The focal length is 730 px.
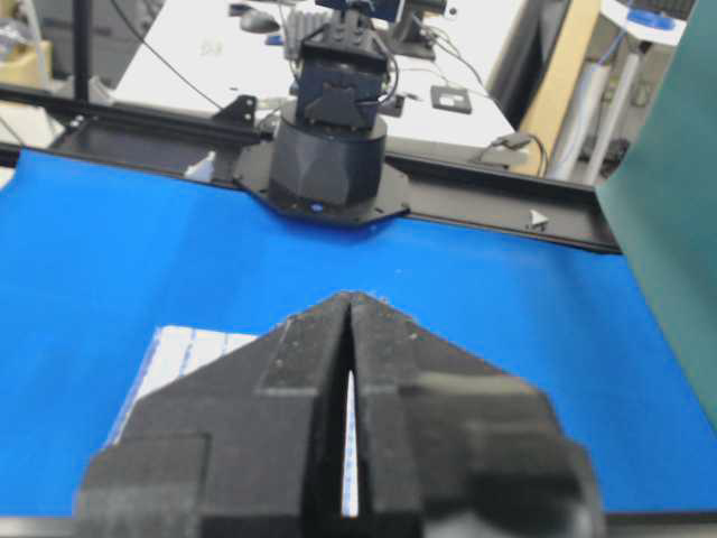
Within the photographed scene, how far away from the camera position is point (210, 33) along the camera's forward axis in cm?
141.1

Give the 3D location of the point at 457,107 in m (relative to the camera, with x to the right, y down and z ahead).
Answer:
(0.179, -0.298, 1.258)

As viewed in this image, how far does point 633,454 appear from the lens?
0.56 m

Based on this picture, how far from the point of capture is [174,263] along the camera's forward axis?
0.68m

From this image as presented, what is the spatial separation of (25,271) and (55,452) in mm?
226

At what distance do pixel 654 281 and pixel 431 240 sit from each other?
0.770 ft

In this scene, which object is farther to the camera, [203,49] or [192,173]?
[203,49]

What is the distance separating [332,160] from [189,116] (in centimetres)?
28.8

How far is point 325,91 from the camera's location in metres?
0.73

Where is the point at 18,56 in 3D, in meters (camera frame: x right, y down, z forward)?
(-1.139, -0.756, 2.468)

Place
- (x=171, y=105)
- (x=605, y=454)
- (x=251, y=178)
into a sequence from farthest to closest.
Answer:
(x=171, y=105), (x=251, y=178), (x=605, y=454)

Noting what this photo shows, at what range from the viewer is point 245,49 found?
4.437ft

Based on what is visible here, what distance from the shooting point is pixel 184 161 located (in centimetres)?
89.6

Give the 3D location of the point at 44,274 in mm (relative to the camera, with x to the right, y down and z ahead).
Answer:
(-271, -5, 638)

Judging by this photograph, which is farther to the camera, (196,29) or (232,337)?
(196,29)

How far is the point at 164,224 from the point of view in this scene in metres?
0.74

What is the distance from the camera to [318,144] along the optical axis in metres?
0.76

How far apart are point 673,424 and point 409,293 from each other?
0.851ft

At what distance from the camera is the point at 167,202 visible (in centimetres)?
78.3

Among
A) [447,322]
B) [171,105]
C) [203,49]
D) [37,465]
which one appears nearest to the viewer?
[37,465]

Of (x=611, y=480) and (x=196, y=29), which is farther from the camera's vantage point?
(x=196, y=29)

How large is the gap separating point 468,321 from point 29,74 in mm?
2271

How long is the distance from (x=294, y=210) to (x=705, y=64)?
1.368ft
